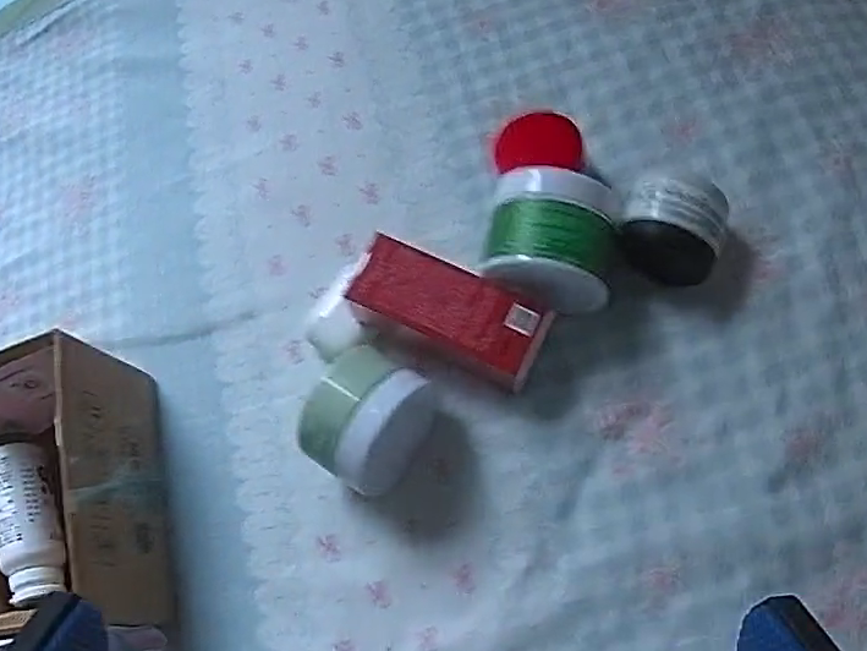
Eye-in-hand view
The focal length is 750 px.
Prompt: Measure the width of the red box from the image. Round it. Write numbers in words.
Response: Four centimetres.

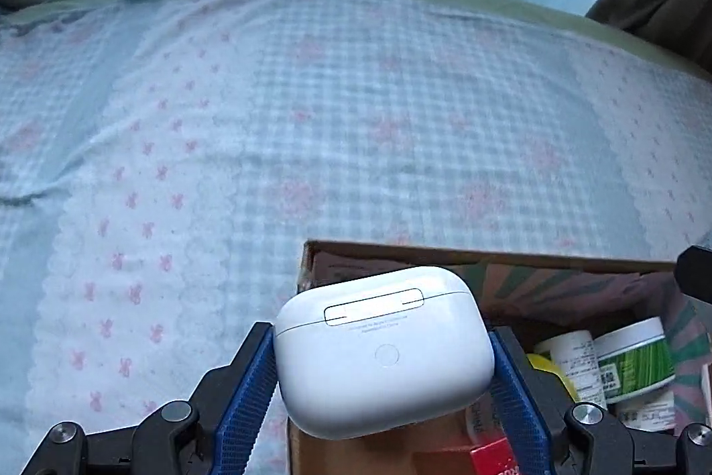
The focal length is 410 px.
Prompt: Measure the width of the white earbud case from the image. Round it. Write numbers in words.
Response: Five centimetres.

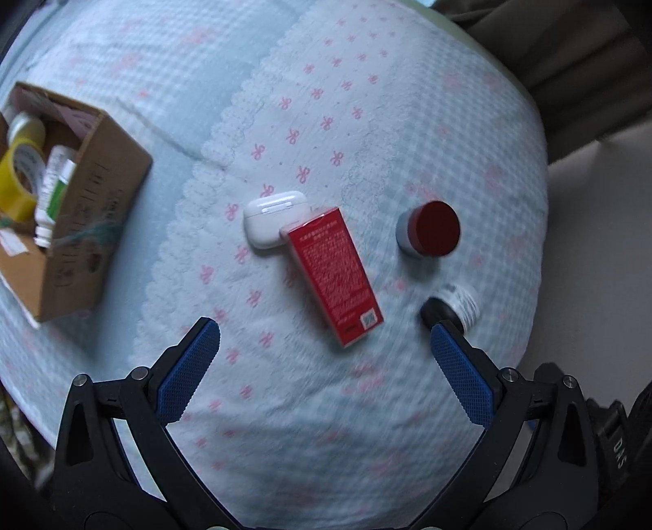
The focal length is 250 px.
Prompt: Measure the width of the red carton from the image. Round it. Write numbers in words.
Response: Four centimetres.

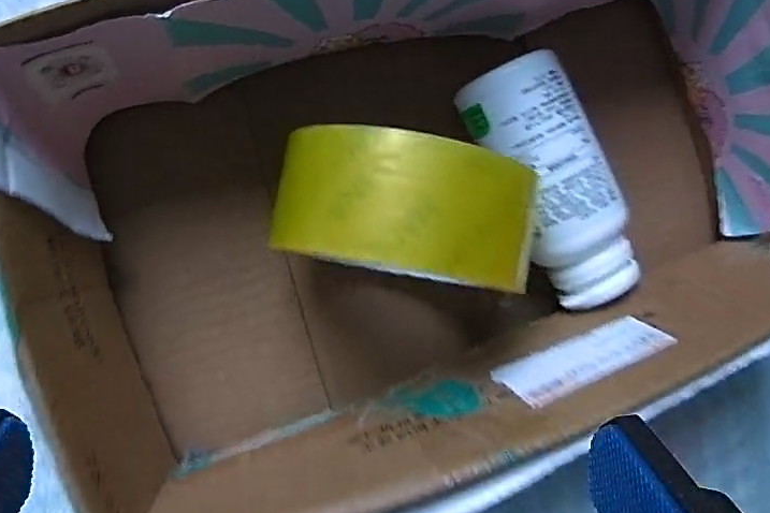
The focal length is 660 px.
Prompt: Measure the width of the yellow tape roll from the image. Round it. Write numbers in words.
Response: Four centimetres.

